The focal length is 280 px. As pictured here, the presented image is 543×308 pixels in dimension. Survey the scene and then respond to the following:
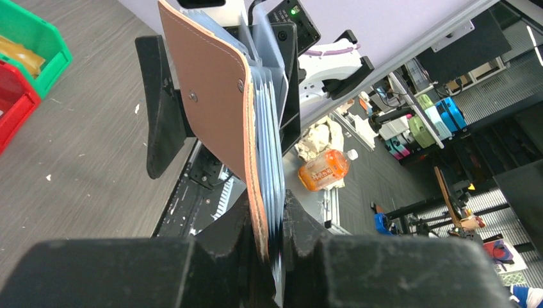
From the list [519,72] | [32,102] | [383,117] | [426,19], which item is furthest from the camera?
[519,72]

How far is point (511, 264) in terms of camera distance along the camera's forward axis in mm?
2043

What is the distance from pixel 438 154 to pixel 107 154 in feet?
17.353

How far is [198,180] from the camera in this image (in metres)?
0.640

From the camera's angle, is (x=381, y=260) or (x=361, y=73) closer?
(x=381, y=260)

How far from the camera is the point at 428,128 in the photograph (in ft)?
3.291

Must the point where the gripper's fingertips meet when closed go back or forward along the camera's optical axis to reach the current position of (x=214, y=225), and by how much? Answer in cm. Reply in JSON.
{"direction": "back", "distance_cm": 6.1}

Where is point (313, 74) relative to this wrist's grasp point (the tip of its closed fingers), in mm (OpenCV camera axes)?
(67, -143, 274)

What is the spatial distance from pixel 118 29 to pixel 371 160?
383.6 centimetres

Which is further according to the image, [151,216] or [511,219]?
[511,219]

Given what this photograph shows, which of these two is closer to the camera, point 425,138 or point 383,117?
point 383,117

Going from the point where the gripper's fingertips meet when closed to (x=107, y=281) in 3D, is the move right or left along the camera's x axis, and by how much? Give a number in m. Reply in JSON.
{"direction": "left", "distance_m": 0.016}

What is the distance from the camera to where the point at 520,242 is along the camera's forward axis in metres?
2.966

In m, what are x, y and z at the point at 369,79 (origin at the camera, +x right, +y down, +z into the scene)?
(0.295, -0.229, 0.826)

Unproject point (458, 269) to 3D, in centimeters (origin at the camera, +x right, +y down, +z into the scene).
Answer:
(2.1, 1.3, 3.1)

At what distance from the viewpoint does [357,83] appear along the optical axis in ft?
1.827

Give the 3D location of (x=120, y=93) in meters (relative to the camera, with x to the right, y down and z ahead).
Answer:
(-0.333, -0.138, 0.608)

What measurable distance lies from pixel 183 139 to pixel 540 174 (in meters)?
4.511

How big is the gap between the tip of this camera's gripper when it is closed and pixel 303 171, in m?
0.800

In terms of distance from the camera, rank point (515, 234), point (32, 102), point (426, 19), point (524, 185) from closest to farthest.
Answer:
point (32, 102) < point (426, 19) < point (515, 234) < point (524, 185)

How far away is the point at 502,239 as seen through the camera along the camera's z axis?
2.086 meters

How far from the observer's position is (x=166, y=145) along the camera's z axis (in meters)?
0.230

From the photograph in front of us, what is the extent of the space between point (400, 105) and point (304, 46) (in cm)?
83.9

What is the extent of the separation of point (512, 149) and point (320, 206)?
453.6cm

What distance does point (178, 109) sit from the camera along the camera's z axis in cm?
25.1

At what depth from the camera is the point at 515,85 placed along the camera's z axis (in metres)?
3.938

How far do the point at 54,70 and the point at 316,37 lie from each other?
47.2 centimetres
